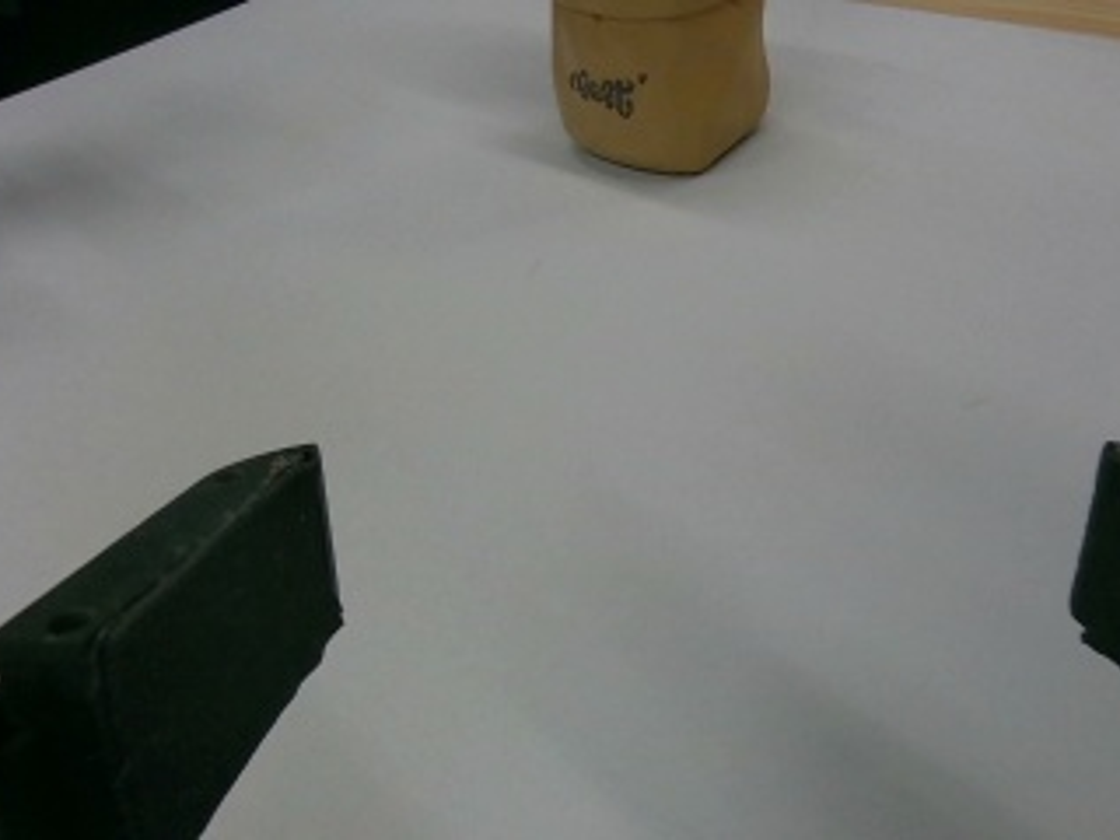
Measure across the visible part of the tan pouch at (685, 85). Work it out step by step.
Actual span: about 8.0 cm
Opposite edges: (558, 85), (768, 85)
Apparent span = 768 - 558 = 210 px
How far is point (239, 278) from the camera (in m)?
0.289
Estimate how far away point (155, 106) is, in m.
0.431
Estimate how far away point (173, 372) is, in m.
0.253
